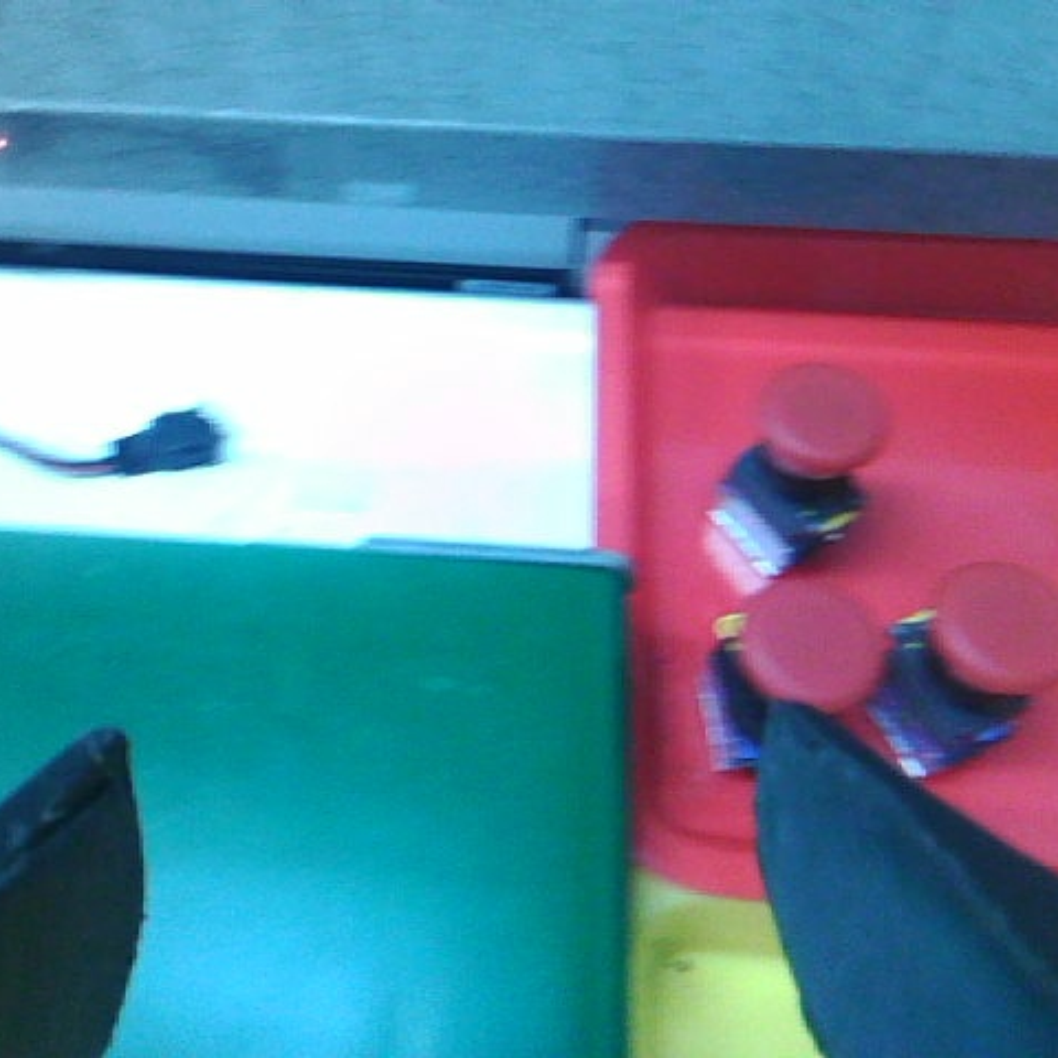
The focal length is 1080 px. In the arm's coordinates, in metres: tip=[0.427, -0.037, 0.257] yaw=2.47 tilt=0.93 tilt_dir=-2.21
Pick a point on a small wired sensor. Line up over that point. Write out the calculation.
Small wired sensor: at (27, 457)
Going straight down, the gripper lands at: (500, 1020)
Offset right in the picture ~ -0.174 m
Offset up in the picture ~ 0.208 m
Picture right, in the arm's axes = (cos(yaw), sin(yaw)) = (cos(2.47), sin(2.47)) = (-0.783, 0.622)
Picture up, in the arm's axes = (-sin(yaw), cos(yaw)) = (-0.622, -0.783)
Move = offset right * picture right + offset up * picture up = -0.174 * (-0.783, 0.622) + 0.208 * (-0.622, -0.783) = (0.007, -0.271) m
Goal = tip + move = (0.427, -0.037) + (0.007, -0.271) = (0.434, -0.308) m
Length of the move = sqrt(0.007**2 + (-0.271)**2) = 0.271 m
Lined up to begin with (within 0.02 m)? 0.271 >= 0.02, so no
